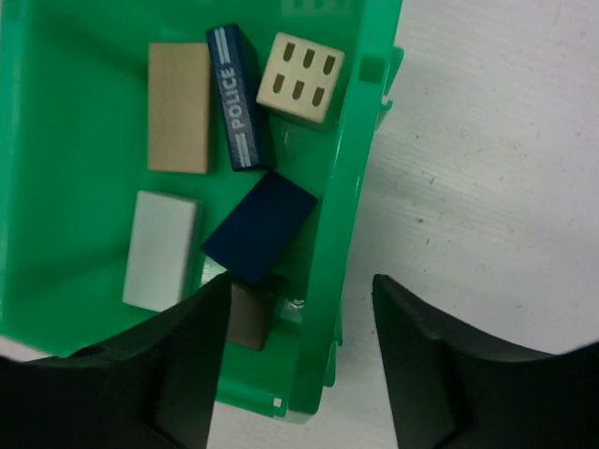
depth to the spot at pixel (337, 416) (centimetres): 18.7
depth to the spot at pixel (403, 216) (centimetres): 16.6
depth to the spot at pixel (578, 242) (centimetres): 15.8
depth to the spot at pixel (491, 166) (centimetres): 15.8
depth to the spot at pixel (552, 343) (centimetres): 16.7
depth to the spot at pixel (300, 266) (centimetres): 18.6
